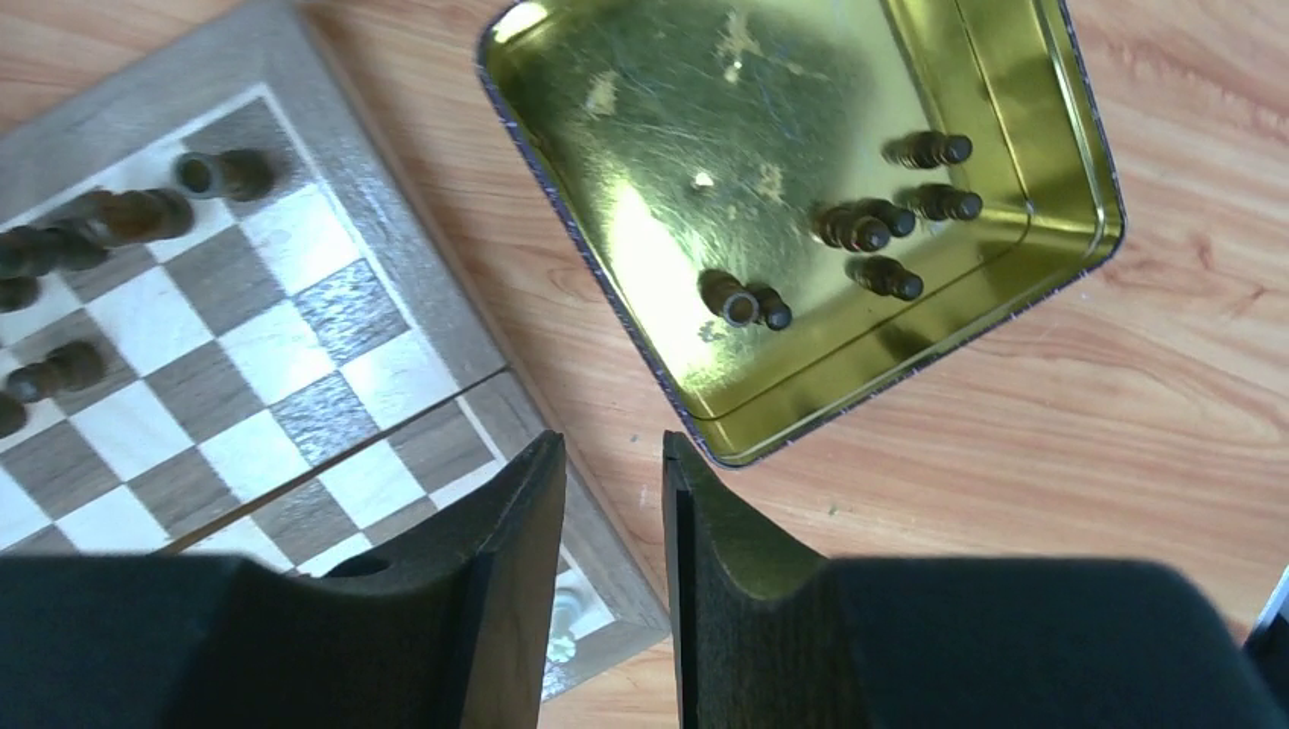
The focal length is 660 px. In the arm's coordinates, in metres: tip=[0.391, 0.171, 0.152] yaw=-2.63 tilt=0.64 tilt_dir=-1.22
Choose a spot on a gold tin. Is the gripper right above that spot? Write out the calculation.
Gold tin: at (709, 117)
Where the gripper would land: (590, 337)
Error right in the image ≈ 0.046 m
Error up in the image ≈ 0.086 m
Image right, in the arm's axes = (cos(yaw), sin(yaw)) = (cos(-2.63), sin(-2.63)) = (-0.872, -0.490)
Image up, in the arm's axes = (-sin(yaw), cos(yaw)) = (0.490, -0.872)
Move = error right · image right + error up · image up = 0.046 · (-0.872, -0.490) + 0.086 · (0.490, -0.872) = (0.002, -0.098) m
New position = tip + move = (0.391, 0.171) + (0.002, -0.098) = (0.393, 0.073) m
Length of the move = √(0.002² + (-0.098)²) = 0.098 m
Lined up (within 0.02 m)? 0.098 ≥ 0.02, so no
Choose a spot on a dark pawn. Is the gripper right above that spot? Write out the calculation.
Dark pawn: at (888, 280)
Where the gripper would land: (590, 337)
Error right in the image ≈ 0.117 m
Error up in the image ≈ 0.025 m
Image right, in the arm's axes = (cos(yaw), sin(yaw)) = (cos(-2.63), sin(-2.63)) = (-0.872, -0.490)
Image up, in the arm's axes = (-sin(yaw), cos(yaw)) = (0.490, -0.872)
Move = error right · image right + error up · image up = 0.117 · (-0.872, -0.490) + 0.025 · (0.490, -0.872) = (-0.090, -0.079) m
New position = tip + move = (0.391, 0.171) + (-0.090, -0.079) = (0.301, 0.092) m
Length of the move = √((-0.090)² + (-0.079)²) = 0.120 m
Lined up (within 0.02 m)? 0.120 ≥ 0.02, so no
